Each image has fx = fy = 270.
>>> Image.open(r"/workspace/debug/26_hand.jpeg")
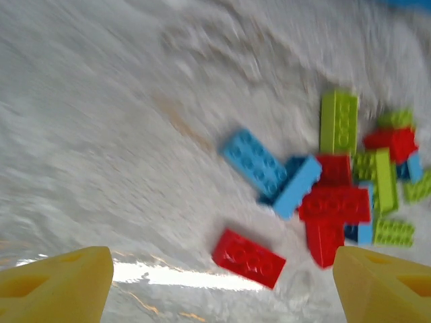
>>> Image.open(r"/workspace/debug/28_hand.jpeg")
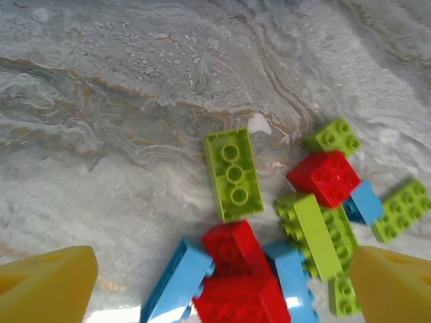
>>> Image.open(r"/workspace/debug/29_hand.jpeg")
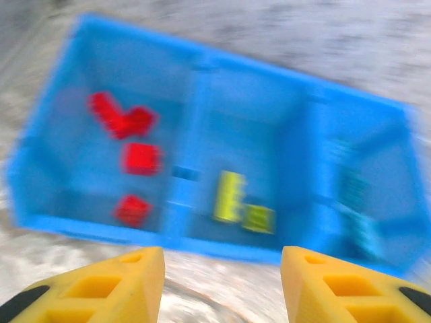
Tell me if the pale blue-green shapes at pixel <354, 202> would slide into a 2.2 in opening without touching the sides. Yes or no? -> yes
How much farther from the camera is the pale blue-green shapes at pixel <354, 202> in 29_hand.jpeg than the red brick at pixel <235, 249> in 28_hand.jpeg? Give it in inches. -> 8.9 in
